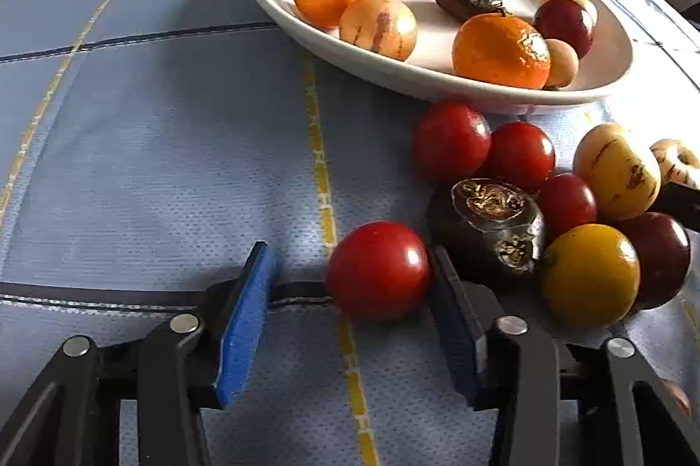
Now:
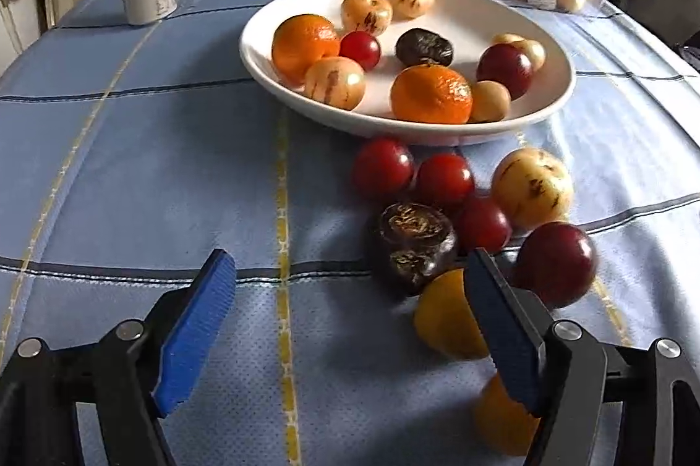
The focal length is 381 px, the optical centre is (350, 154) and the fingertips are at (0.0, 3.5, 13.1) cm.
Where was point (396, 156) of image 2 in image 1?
[471, 123]
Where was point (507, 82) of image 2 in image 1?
[573, 43]
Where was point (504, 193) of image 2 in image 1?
[600, 178]
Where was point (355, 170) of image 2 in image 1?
[417, 139]
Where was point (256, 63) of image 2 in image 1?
[275, 3]
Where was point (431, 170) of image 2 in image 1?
[504, 142]
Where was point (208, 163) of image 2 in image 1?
[214, 134]
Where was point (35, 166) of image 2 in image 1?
out of view
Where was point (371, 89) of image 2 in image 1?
[421, 41]
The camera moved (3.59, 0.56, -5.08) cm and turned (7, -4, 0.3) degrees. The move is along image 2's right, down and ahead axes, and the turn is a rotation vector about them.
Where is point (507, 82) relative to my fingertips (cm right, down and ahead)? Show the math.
Match in image 1: (573, 43)
Lens distortion: too large to triangulate
Estimated depth ≈ 23.8 cm
Right of the camera ≈ 10.6 cm
Down from the camera ≈ -4.9 cm
From the fingertips = (right, down, depth) − fingertips = (10.6, -4.9, 23.8) − (0.0, 3.5, 13.1) = (10.6, -8.4, 10.7) cm
Between the fingers? no
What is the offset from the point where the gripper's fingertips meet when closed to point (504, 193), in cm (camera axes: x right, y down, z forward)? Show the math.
Match in image 1: (600, 178)
Lens distortion: too large to triangulate
Estimated depth ≈ 17.3 cm
Right of the camera ≈ 7.5 cm
Down from the camera ≈ 1.9 cm
From the fingertips = (right, down, depth) − fingertips = (7.5, 1.9, 17.3) − (0.0, 3.5, 13.1) = (7.5, -1.6, 4.2) cm
Between the fingers? no
